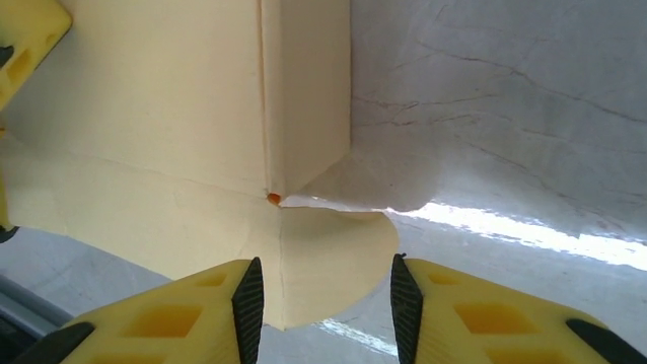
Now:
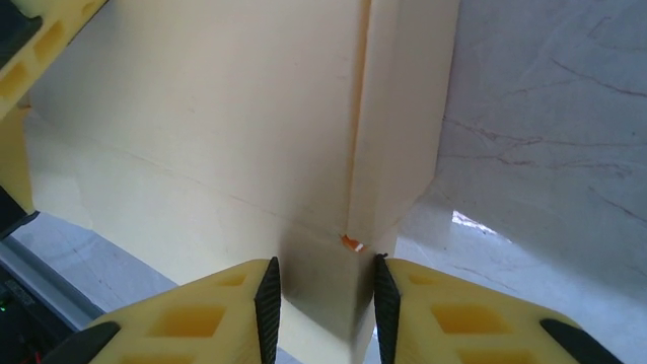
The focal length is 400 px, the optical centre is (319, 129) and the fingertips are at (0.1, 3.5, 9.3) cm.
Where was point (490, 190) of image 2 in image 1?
[389, 149]
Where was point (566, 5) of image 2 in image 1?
out of view
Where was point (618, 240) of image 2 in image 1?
[481, 174]
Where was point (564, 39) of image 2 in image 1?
[421, 23]
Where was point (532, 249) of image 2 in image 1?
[426, 192]
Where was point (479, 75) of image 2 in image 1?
[369, 58]
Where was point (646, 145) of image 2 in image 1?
[486, 96]
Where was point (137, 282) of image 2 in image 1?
[116, 288]
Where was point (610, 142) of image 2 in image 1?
[463, 98]
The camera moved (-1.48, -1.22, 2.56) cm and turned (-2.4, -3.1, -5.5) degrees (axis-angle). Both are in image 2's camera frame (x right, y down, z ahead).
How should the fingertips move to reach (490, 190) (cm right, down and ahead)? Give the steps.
In image 1: (389, 149)
Lens distortion: small
Without the rotation = (389, 149) rotated by (2.4, 3.1, 5.5) degrees = (410, 140)
Parallax in x = 410 - 490 = -80 px
Pixels from centre = 410 - 319 = 91 px
Depth = (focal length × move right - pixels from centre × move ahead) / parallax = (400 × (-1.48) - 91 × 2.56) / (-80) = (-592 - 232.96) / (-80) = -824.96 / (-80) = 10.3 cm
Right of the camera = (x - centre x) × depth / focal length = (490 - 319) × 10.3 / 400 = 4.4 cm
Down from the camera = (y - centre y) × depth / focal length = (190 - 129) × 10.3 / 400 = 1.6 cm
From the fingertips = (right, down, depth) - fingertips = (4.4, 1.6, 10.3) - (0.1, 3.5, 9.3) = (4.3, -1.9, 1.0) cm
If I closed now, would that point be between the fingertips? no
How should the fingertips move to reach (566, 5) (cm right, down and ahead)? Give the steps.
In image 1: out of view, so can't triangulate
Depth by eye ≈ 8.5 cm
Right of the camera = (x - centre x) × depth / focal length = (566 - 319) × 8.5 / 400 = 5.2 cm
Down from the camera = (y - centre y) × depth / focal length = (5 - 129) × 8.5 / 400 = -2.6 cm
From the fingertips = (right, down, depth) - fingertips = (5.2, -2.6, 8.5) - (0.1, 3.5, 9.3) = (5.1, -6.1, -0.8) cm
If I closed now, would that point be between the fingertips? no
